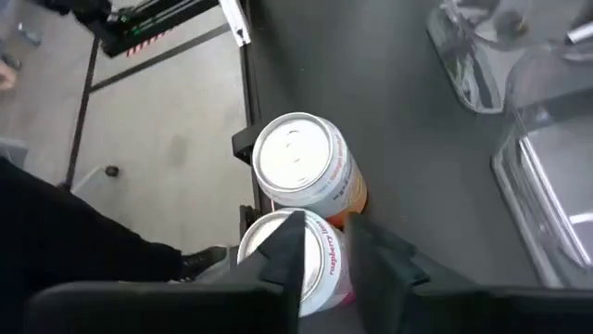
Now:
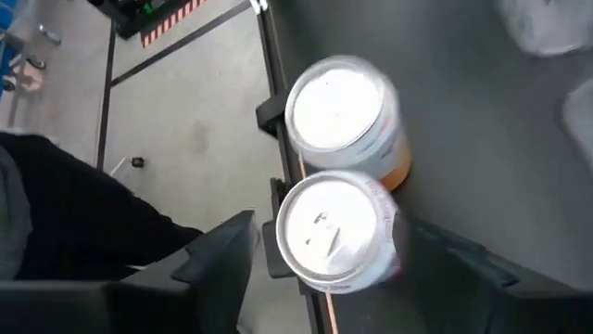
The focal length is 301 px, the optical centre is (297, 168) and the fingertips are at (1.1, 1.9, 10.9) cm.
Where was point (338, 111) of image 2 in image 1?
[298, 157]
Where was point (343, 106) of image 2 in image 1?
[302, 153]
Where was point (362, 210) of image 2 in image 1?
[312, 245]
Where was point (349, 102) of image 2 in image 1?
[307, 151]
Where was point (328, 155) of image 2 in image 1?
[287, 194]
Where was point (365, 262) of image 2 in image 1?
[312, 290]
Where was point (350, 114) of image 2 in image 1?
[307, 161]
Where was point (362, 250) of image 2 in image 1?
[312, 279]
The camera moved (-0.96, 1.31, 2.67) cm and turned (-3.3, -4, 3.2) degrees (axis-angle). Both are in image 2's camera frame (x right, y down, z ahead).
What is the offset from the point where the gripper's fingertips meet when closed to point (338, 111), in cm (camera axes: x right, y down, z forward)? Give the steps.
Match in image 1: (298, 157)
Lens distortion: small
Corrected for the turn = (298, 157) rotated by (3.3, 4, -3.2) degrees = (318, 139)
Parallax in y = 139 - 111 = 28 px
Pixels from centre = 139 - 168 = -29 px
Depth = (focal length · move down - pixels from centre · move ahead) / parallax = (301 · 1.31 - (-29) · 2.67) / 28 = (394.31 - (-77.43)) / 28 = 471.74 / 28 = 16.8 cm
Right of the camera = (x - centre x) · depth / focal length = (338 - 297) · 16.8 / 301 = 2.3 cm
Down from the camera = (y - centre y) · depth / focal length = (111 - 168) · 16.8 / 301 = -3.2 cm
Offset = (right, down, depth) - fingertips = (2.3, -3.2, 16.8) - (1.1, 1.9, 10.9) = (1.2, -5.1, 5.9) cm
Would the fingertips close on that exact spot? no
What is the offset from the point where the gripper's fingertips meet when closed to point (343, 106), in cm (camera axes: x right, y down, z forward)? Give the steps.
Match in image 1: (302, 153)
Lens distortion: small
Corrected for the turn = (302, 153) rotated by (3.3, 4, -3.2) degrees = (322, 135)
Parallax in y = 135 - 106 = 29 px
Pixels from centre = 135 - 168 = -33 px
Depth = (focal length · move down - pixels from centre · move ahead) / parallax = (301 · 1.31 - (-33) · 2.67) / 29 = (394.31 - (-88.11)) / 29 = 482.42 / 29 = 16.6 cm
Right of the camera = (x - centre x) · depth / focal length = (343 - 297) · 16.6 / 301 = 2.5 cm
Down from the camera = (y - centre y) · depth / focal length = (106 - 168) · 16.6 / 301 = -3.4 cm
Offset = (right, down, depth) - fingertips = (2.5, -3.4, 16.6) - (1.1, 1.9, 10.9) = (1.4, -5.3, 5.7) cm
Would the fingertips close on that exact spot? no
